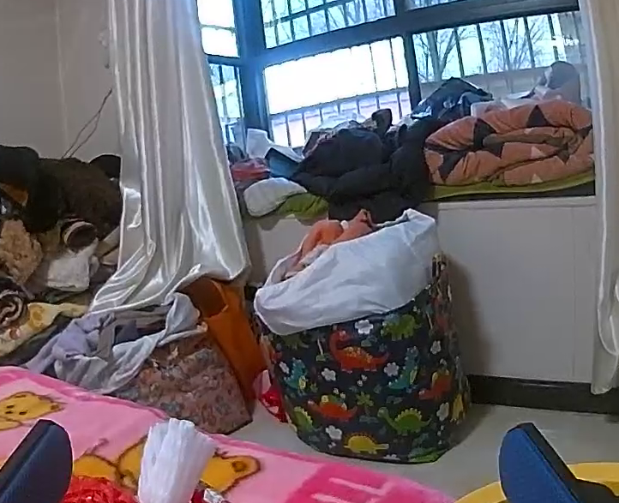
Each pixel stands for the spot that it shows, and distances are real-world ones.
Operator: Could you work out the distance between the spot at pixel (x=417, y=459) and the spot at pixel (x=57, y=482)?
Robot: Approximately 134.0 centimetres.
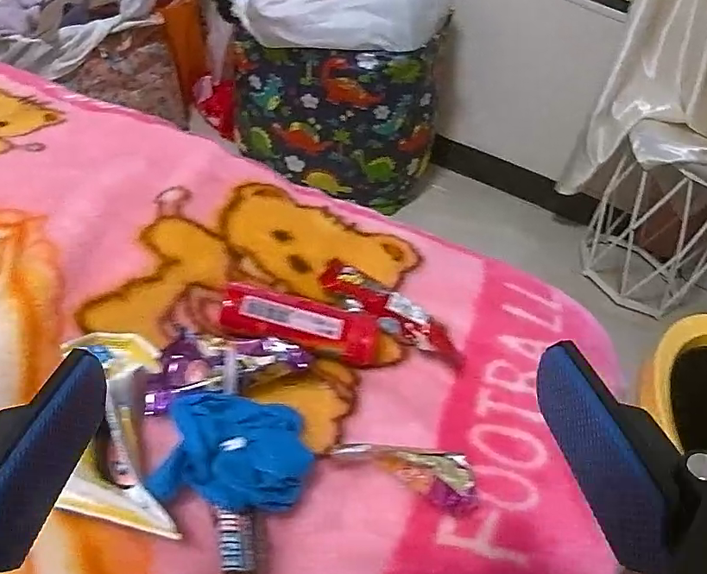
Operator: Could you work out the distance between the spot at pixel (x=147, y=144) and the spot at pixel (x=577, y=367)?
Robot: Approximately 42.5 centimetres.
